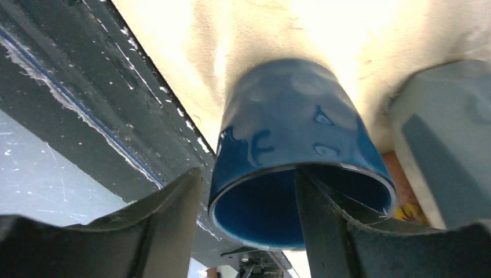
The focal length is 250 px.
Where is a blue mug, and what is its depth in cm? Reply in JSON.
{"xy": [289, 127], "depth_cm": 11.1}
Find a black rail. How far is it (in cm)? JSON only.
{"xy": [87, 116], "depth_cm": 17.5}
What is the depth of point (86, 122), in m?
0.179
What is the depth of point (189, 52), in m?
0.150
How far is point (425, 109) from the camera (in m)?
0.142
